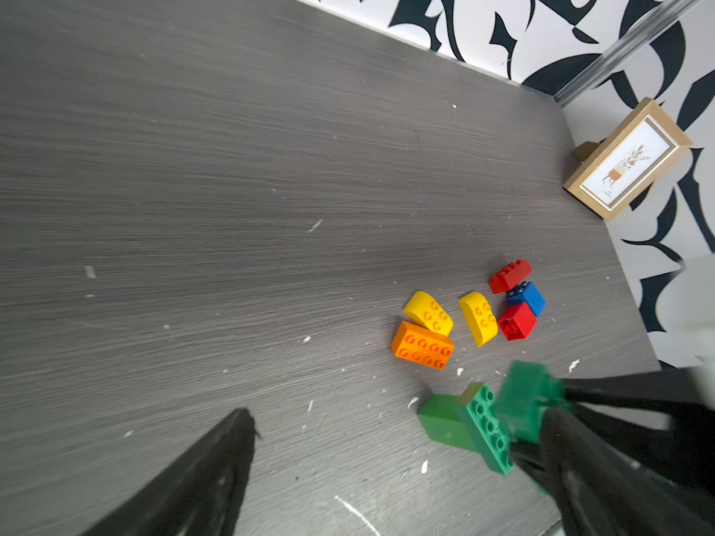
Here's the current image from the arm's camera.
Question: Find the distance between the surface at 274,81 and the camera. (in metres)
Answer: 0.387

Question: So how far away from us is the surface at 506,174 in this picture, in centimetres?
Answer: 52.0

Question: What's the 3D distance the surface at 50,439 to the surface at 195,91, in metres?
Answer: 0.309

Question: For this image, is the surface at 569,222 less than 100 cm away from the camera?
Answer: yes

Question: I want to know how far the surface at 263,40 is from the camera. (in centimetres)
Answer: 40.0

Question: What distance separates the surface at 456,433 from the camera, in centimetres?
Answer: 27.8

